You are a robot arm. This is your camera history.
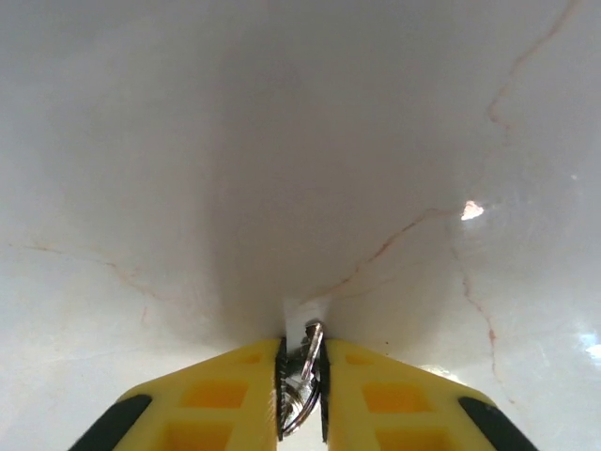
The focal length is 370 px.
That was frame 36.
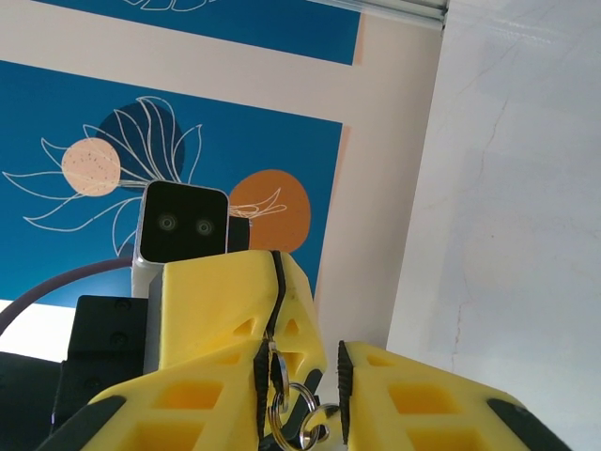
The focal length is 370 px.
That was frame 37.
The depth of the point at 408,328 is 57.5 cm.
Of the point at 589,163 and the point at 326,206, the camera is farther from the point at 326,206.
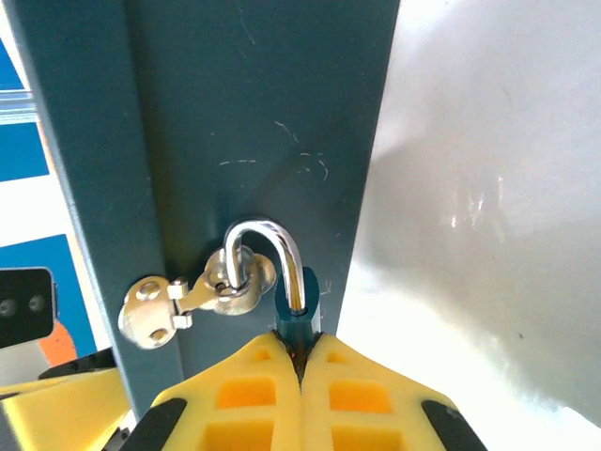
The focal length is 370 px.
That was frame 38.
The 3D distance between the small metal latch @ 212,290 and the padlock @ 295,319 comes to 2.2 cm.
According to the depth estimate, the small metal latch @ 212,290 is 9.0 cm from the camera.
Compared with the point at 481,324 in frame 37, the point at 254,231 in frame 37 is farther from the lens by 28.2 cm.
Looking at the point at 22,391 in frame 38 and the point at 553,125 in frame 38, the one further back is the point at 22,391 in frame 38.
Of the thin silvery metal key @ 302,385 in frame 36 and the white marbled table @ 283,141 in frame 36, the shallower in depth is the white marbled table.
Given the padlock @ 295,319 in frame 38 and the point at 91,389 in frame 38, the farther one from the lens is the point at 91,389 in frame 38.
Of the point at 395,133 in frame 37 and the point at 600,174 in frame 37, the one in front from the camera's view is the point at 600,174 in frame 37.
